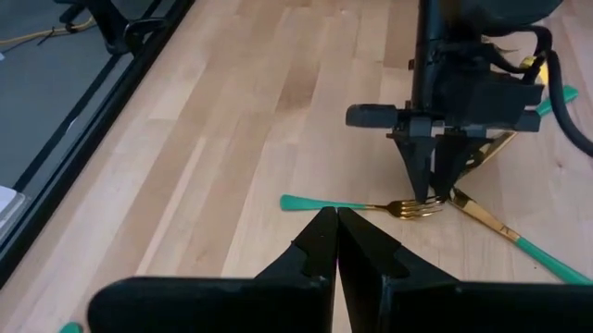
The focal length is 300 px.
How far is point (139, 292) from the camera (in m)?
0.035
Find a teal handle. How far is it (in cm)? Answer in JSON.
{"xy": [567, 274], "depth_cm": 27.4}
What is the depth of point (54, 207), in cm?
37.4
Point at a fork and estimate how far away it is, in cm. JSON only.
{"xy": [406, 209], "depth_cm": 32.6}
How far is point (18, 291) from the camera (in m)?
0.324
